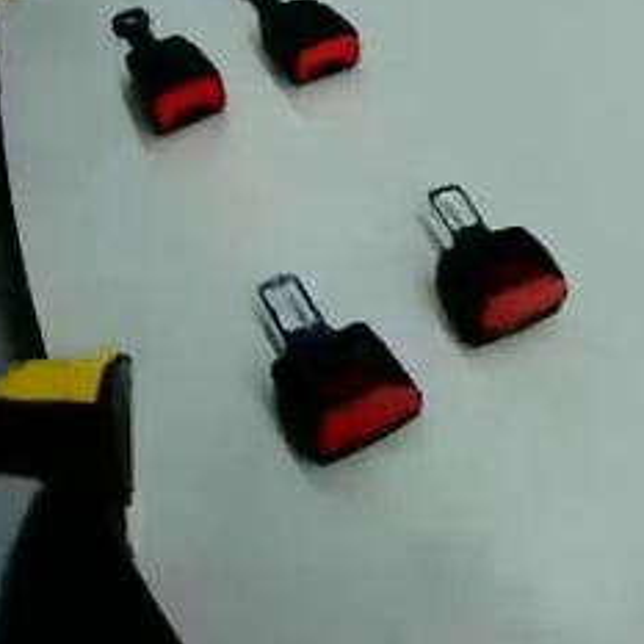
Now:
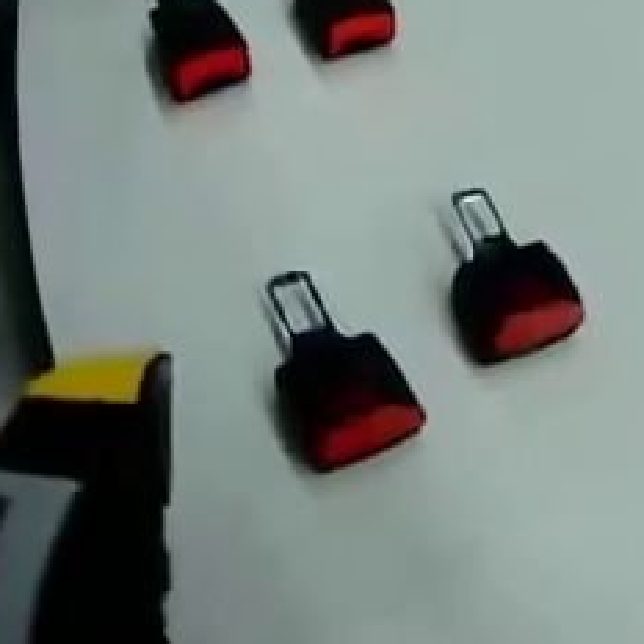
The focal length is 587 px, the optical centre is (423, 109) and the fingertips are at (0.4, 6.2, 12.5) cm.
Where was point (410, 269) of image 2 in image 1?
[395, 263]
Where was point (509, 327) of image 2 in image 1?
[495, 307]
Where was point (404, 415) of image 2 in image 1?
[402, 399]
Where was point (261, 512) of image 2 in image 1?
[263, 504]
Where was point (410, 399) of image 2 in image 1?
[407, 382]
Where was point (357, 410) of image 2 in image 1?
[355, 398]
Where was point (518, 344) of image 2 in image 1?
[506, 322]
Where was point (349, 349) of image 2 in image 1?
[341, 340]
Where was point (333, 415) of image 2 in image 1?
[331, 405]
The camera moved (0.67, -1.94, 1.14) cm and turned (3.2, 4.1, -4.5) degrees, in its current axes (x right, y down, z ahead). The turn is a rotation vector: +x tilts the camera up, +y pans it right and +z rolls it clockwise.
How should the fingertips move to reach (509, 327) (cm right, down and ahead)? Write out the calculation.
Same point in image 1: (495, 307)
Lens distortion: too large to triangulate
Depth: about 23.5 cm
Right of the camera: about 3.7 cm
Down from the camera: about 9.3 cm
Offset = (right, down, depth) - fingertips = (3.7, 9.3, 23.5) - (0.4, 6.2, 12.5) = (3.3, 3.1, 11.0) cm
Between the fingers? no
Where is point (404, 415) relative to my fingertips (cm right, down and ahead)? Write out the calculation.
Same point in image 1: (402, 399)
Lens distortion: too large to triangulate
Depth: about 20.6 cm
Right of the camera: about -0.7 cm
Down from the camera: about 11.9 cm
Offset = (right, down, depth) - fingertips = (-0.7, 11.9, 20.6) - (0.4, 6.2, 12.5) = (-1.1, 5.7, 8.1) cm
Between the fingers? no
